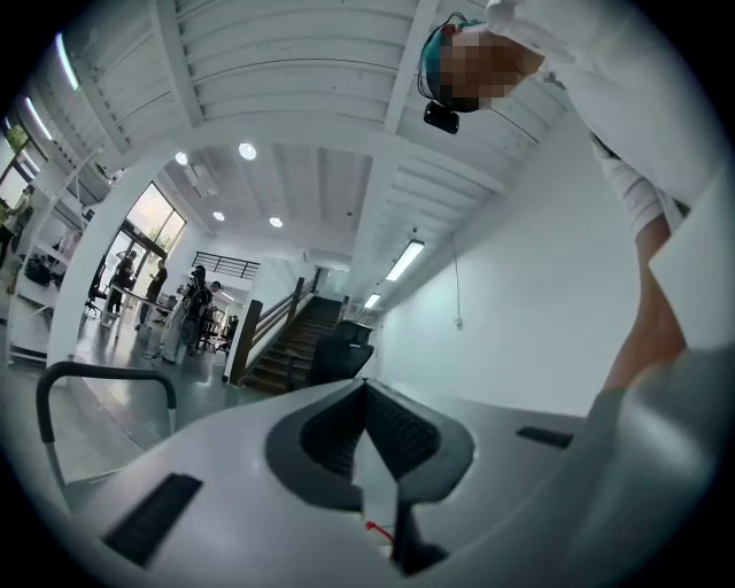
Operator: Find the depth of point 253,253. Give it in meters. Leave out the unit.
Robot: 5.84
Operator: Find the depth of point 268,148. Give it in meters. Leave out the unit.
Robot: 3.27
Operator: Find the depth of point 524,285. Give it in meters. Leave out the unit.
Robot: 1.06
